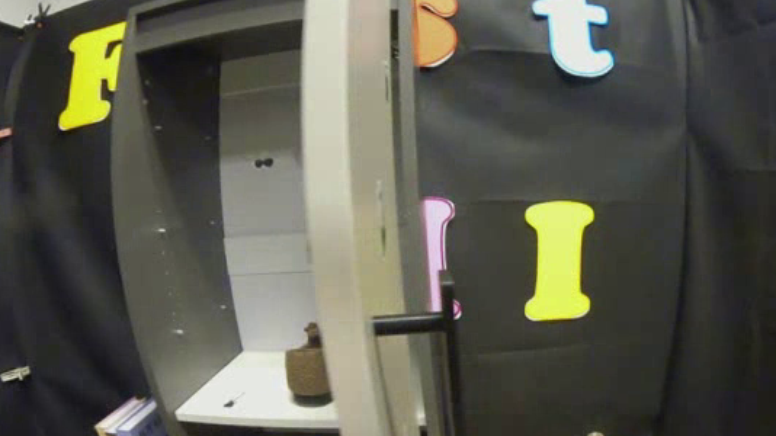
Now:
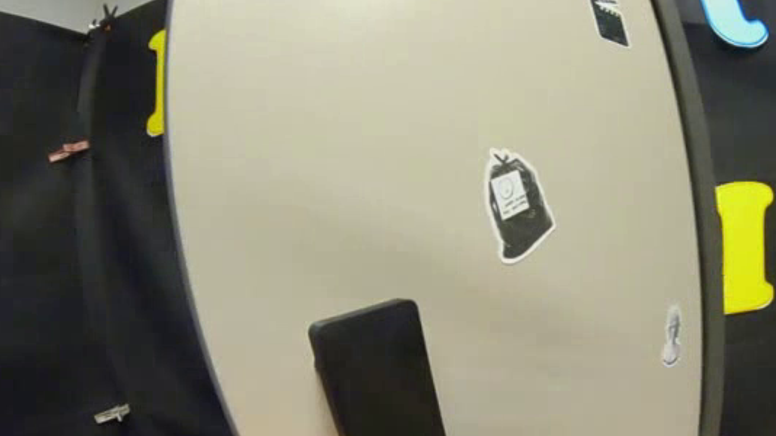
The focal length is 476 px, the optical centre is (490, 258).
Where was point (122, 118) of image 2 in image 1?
[41, 110]
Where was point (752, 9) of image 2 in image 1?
[603, 39]
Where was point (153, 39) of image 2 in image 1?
[76, 41]
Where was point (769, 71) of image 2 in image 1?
[608, 100]
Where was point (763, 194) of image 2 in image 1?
[584, 213]
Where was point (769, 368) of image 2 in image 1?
[585, 373]
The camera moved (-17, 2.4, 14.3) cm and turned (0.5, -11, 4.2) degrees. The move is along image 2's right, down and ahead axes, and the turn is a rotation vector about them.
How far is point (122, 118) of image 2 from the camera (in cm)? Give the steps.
Same point in image 1: (41, 110)
Lens distortion: too large to triangulate
Depth ≈ 82.3 cm
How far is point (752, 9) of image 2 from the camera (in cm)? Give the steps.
Same point in image 1: (603, 39)
Lens distortion: too large to triangulate
Depth ≈ 82.2 cm
